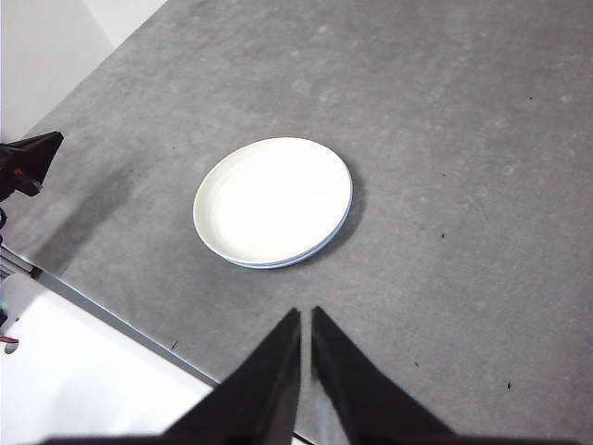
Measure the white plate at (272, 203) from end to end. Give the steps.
Actual size ≈ 20.3 cm
Edges: (200, 236), (347, 169)
Size in pixels = √((347 - 200)² + (236 - 169)²) = 162 px
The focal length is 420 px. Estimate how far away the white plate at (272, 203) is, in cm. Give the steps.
Distance from the camera = focal length × actual size / size in pixels = 420 × 20.3 / 162 = 52.6 cm
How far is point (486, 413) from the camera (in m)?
0.371
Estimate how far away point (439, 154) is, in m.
0.532
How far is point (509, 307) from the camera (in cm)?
41.4
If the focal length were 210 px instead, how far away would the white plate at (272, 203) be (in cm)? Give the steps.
Distance from the camera = focal length × actual size / size in pixels = 210 × 20.3 / 162 = 26.3 cm
